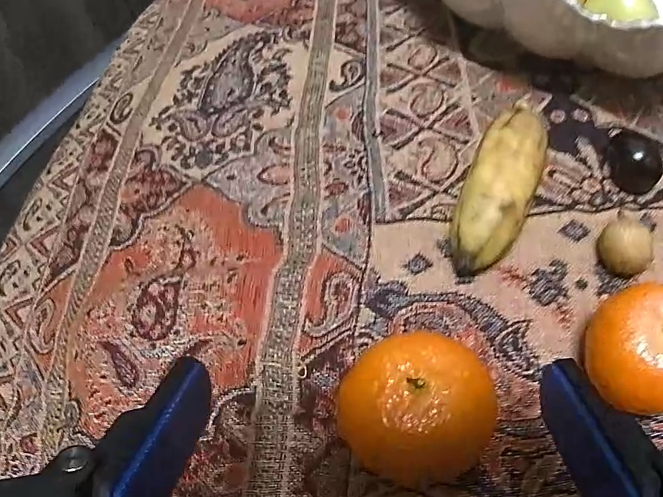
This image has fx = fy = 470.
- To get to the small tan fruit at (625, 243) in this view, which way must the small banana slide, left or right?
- Right.
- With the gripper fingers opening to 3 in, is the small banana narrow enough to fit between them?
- Yes.
